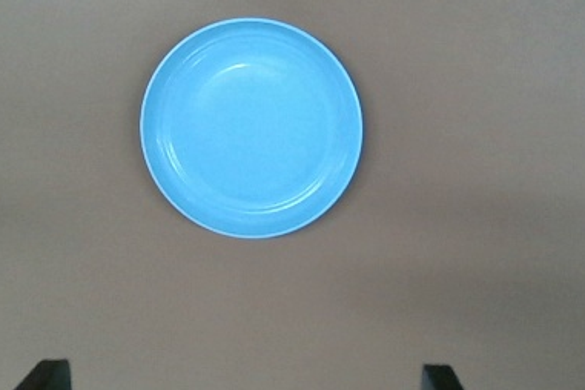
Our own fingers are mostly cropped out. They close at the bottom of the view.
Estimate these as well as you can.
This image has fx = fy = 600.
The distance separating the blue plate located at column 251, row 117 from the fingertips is 16 inches.
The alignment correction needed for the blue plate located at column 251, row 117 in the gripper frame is 1 inch to the left and 2 inches up.
